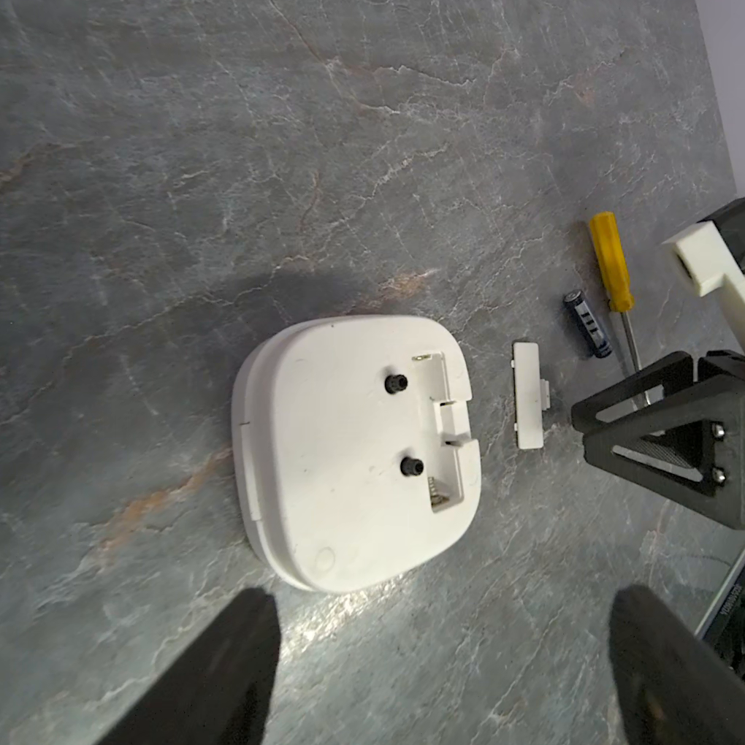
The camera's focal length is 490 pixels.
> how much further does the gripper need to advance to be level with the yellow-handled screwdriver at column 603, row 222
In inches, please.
10.8 in.
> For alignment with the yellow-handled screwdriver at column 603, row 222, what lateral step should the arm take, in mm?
115 mm to the right.
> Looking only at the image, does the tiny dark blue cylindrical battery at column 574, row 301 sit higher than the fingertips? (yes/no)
Yes.
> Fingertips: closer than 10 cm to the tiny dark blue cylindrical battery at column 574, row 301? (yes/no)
No.
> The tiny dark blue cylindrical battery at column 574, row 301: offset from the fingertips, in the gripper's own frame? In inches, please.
3.5 in to the right / 1.5 in down / 9.1 in forward.
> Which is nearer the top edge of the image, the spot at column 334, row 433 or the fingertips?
The spot at column 334, row 433.
